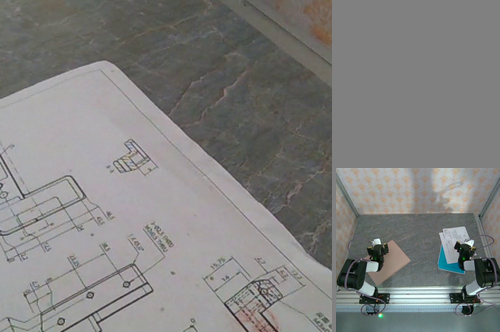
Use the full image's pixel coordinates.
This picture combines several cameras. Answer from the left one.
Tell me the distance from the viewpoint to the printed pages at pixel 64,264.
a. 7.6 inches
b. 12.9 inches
a. 7.6 inches
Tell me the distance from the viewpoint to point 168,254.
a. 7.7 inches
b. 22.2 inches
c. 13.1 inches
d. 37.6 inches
a. 7.7 inches
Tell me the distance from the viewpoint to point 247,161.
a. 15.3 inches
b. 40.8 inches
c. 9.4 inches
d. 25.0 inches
c. 9.4 inches
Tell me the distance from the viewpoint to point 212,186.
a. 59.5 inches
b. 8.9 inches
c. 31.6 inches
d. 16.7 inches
b. 8.9 inches
